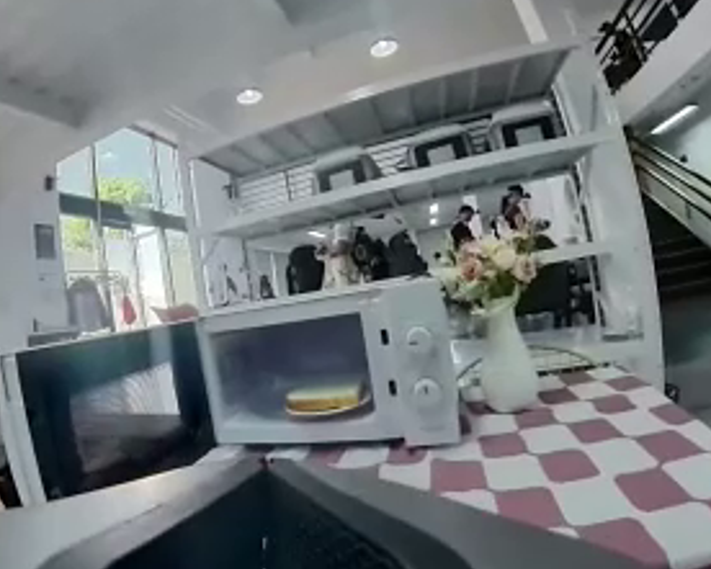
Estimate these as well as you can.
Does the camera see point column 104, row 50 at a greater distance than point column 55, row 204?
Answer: no
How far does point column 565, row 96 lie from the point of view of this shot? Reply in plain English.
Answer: The camera is separated from point column 565, row 96 by 1.82 m.
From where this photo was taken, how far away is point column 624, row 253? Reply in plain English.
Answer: From the viewpoint of this photo, point column 624, row 253 is 1.65 m away.
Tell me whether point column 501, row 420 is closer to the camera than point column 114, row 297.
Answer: yes
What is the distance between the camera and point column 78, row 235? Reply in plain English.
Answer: Seen from the camera, point column 78, row 235 lies at a depth of 4.24 m.
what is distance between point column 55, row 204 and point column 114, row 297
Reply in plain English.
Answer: The actual distance between point column 55, row 204 and point column 114, row 297 is close to 1.46 m.
